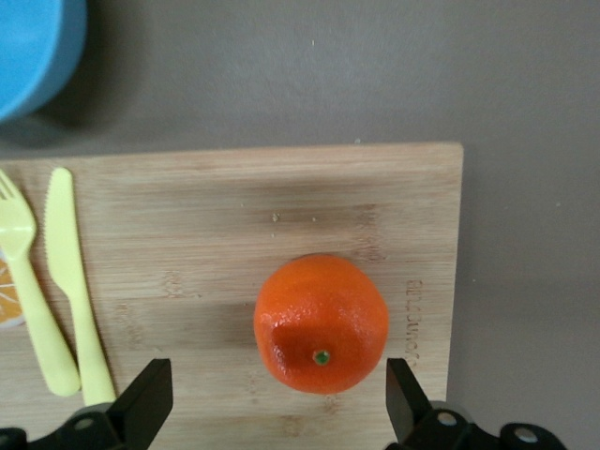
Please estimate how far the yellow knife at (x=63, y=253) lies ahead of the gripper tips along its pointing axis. Something like 2.4 in.
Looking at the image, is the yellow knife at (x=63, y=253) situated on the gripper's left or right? From what I can see, left.
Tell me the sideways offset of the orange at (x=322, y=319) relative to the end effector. Something like 0.8 in to the right.
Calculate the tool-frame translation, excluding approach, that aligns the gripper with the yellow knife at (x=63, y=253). Shift 5.4 in to the left and 1.7 in up.
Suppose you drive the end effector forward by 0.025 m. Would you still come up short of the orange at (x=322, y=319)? no
